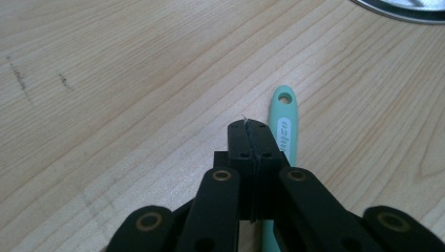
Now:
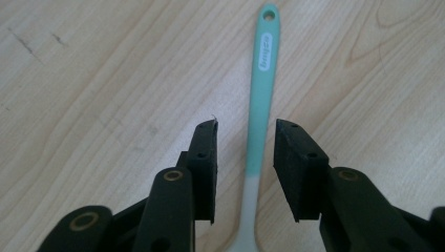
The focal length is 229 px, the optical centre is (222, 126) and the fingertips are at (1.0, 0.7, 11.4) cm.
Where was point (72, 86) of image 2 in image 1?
[61, 140]
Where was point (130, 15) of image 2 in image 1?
[159, 71]
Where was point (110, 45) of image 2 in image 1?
[126, 100]
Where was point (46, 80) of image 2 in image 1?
[29, 125]
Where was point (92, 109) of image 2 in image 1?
[78, 177]
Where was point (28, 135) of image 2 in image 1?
out of view
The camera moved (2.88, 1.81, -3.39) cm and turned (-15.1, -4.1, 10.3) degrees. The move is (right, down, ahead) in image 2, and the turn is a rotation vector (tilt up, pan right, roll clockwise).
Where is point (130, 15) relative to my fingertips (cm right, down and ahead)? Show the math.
Match in image 1: (159, 71)
Lens distortion: small
With the camera's turn undone = (159, 71) rotated by (15.1, 4.1, -10.3) degrees = (156, 16)
Disparity in x = 156 - 130 = 26 px
Pixels from centre = 156 - 222 = -66 px
Depth = (focal length * move right - pixels from centre * move ahead) / disparity = (229 * 2.88 - (-66) * (-3.39)) / 26 = (659.52 - 223.74) / 26 = 435.78 / 26 = 16.8 cm
Right of the camera = (x - centre x) * depth / focal length = (130 - 222) * 16.8 / 229 = -6.7 cm
Down from the camera = (y - centre y) * depth / focal length = (15 - 126) * 16.8 / 229 = -8.1 cm
Offset = (right, down, depth) - fingertips = (-6.7, -8.1, 16.8) - (1.0, 0.7, 11.4) = (-7.7, -8.8, 5.4) cm
Would closing now pinch that exact spot? no
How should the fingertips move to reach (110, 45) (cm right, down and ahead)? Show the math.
Match in image 1: (126, 100)
Lens distortion: small
With the camera's turn undone = (126, 100) rotated by (15.1, 4.1, -10.3) degrees = (131, 55)
Disparity in x = 131 - 110 = 21 px
Pixels from centre = 131 - 222 = -91 px
Depth = (focal length * move right - pixels from centre * move ahead) / disparity = (229 * 2.88 - (-91) * (-3.39)) / 21 = (659.52 - 308.49) / 21 = 351.03 / 21 = 16.7 cm
Right of the camera = (x - centre x) * depth / focal length = (110 - 222) * 16.7 / 229 = -8.2 cm
Down from the camera = (y - centre y) * depth / focal length = (45 - 126) * 16.7 / 229 = -5.9 cm
Offset = (right, down, depth) - fingertips = (-8.2, -5.9, 16.7) - (1.0, 0.7, 11.4) = (-9.2, -6.6, 5.3) cm
Would closing now pinch that exact spot? no
